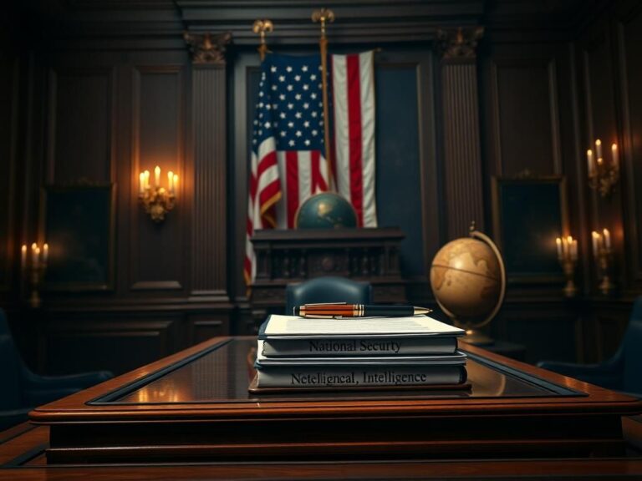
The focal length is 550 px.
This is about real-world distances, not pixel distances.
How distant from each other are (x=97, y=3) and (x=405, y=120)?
3.62 m

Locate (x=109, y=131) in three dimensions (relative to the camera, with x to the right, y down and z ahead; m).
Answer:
(-2.34, -1.21, 6.15)

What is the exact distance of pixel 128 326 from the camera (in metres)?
5.85

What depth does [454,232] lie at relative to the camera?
5.92 meters

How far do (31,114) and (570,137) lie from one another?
19.6 ft

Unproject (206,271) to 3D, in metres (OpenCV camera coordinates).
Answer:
(-1.22, 0.33, 5.87)

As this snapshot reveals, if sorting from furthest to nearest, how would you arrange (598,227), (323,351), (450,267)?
(598,227), (450,267), (323,351)

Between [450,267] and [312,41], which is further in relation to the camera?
[312,41]

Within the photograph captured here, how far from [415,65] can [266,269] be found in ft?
9.53

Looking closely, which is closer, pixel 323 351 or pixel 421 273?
pixel 323 351

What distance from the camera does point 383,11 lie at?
6125 millimetres

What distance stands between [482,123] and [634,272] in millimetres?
2226

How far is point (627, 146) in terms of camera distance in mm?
5203

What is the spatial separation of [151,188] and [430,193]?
3019 mm

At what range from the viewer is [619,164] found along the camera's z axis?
211 inches

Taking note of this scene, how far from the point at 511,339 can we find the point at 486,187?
1.67 meters

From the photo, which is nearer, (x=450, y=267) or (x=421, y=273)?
(x=450, y=267)

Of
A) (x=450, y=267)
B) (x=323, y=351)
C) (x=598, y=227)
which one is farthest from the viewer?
(x=598, y=227)

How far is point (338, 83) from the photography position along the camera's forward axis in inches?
242

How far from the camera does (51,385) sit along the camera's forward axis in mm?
2730

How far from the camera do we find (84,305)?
19.4 ft

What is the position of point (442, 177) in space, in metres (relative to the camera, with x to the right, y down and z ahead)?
(1.34, -0.70, 6.11)

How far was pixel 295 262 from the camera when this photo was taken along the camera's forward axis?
5.50 m
